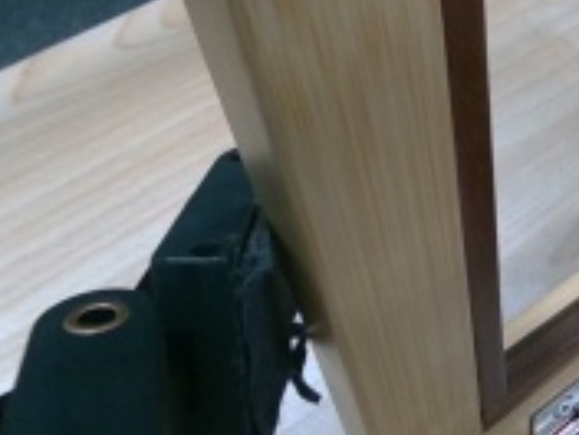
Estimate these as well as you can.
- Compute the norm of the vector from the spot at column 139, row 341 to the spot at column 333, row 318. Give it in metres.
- 0.019 m
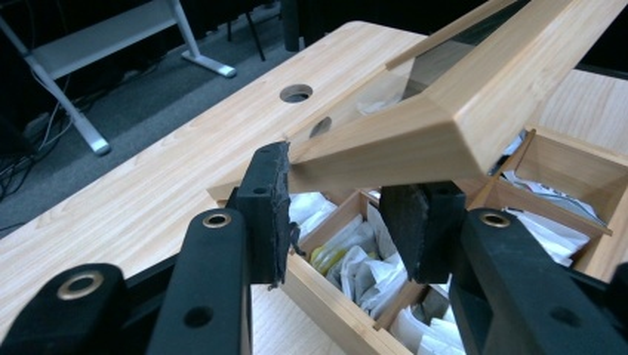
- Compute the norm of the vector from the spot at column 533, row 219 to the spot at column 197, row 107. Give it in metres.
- 1.700 m
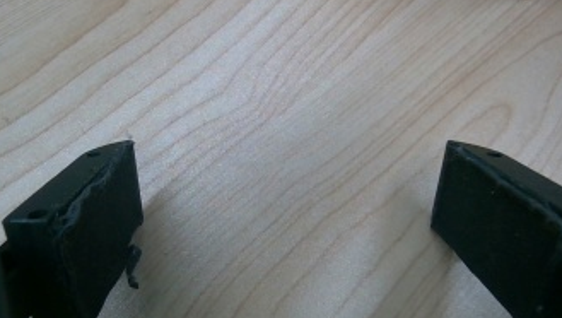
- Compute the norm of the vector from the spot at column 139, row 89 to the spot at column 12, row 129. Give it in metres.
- 0.039 m
